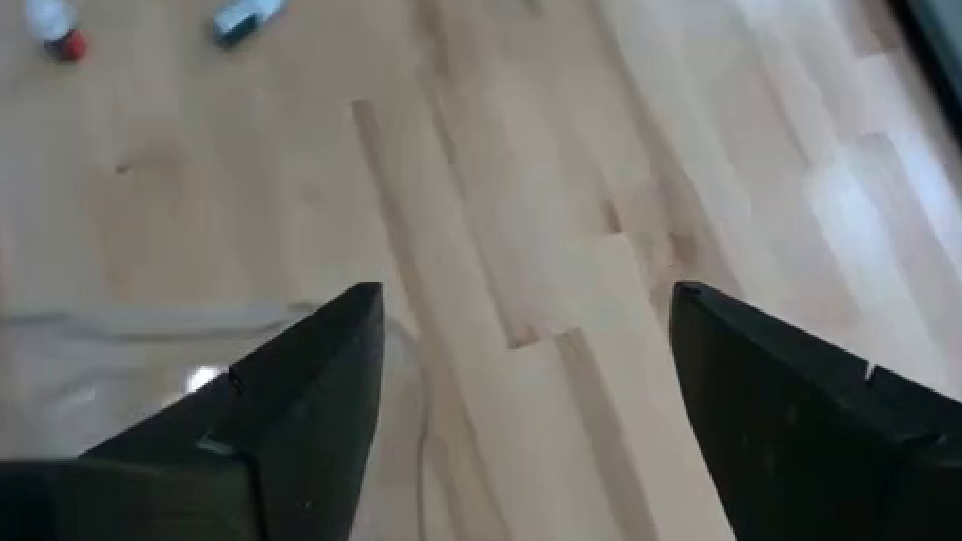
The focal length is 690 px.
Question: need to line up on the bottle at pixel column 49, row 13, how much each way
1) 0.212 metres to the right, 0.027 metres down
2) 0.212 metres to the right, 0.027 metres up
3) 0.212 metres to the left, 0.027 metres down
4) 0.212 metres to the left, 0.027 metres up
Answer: 4

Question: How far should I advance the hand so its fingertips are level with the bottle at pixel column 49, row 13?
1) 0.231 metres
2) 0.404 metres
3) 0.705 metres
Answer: 1

